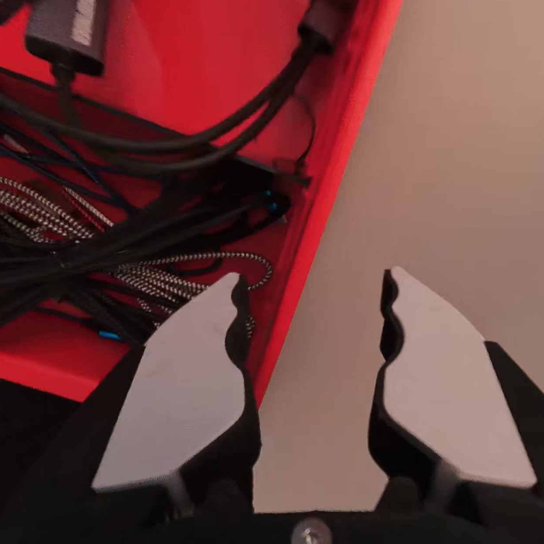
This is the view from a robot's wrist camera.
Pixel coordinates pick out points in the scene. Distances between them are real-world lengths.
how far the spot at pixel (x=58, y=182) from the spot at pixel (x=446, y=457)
The direct distance between the spot at pixel (x=58, y=182) and the spot at pixel (x=446, y=457) works out to 22.2 cm.

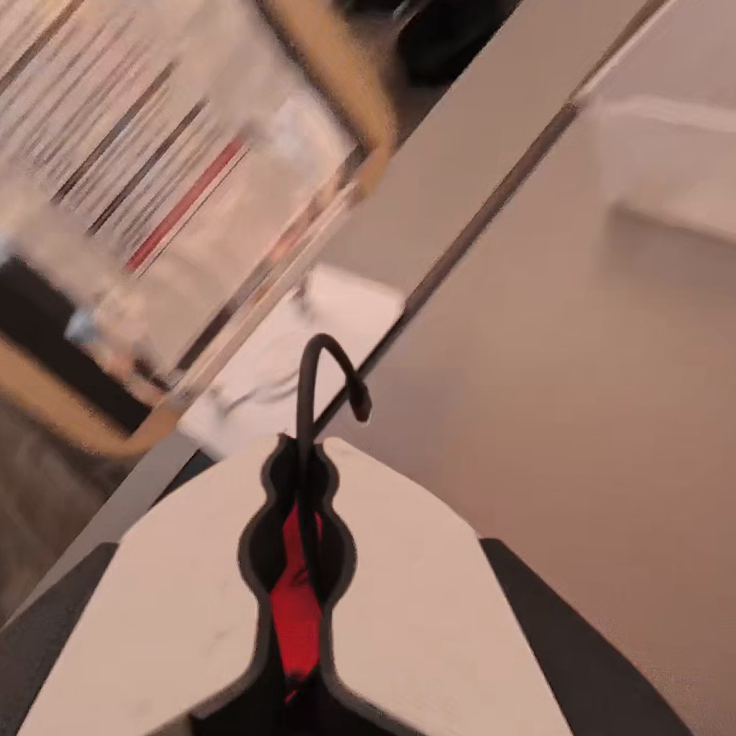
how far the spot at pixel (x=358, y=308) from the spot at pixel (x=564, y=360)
The direct distance between the spot at pixel (x=358, y=308) and the spot at pixel (x=564, y=360) works out to 21.1 cm.

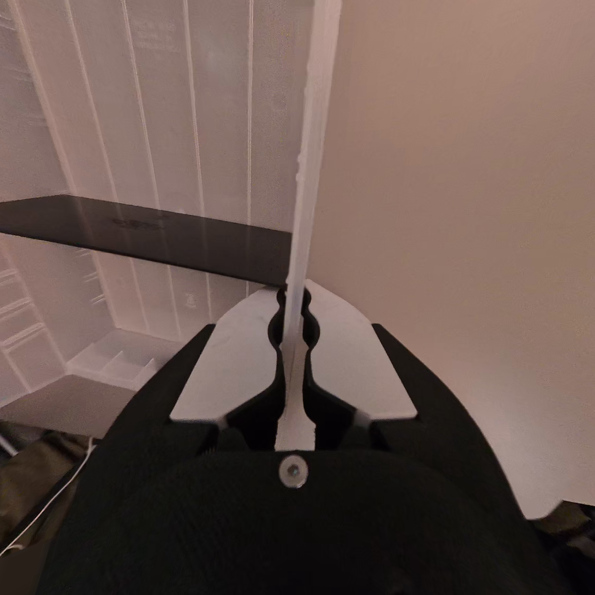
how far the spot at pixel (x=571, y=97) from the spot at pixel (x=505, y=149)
The direct distance between the spot at pixel (x=571, y=97) and the spot at pixel (x=505, y=149) works out to 2.9 cm.

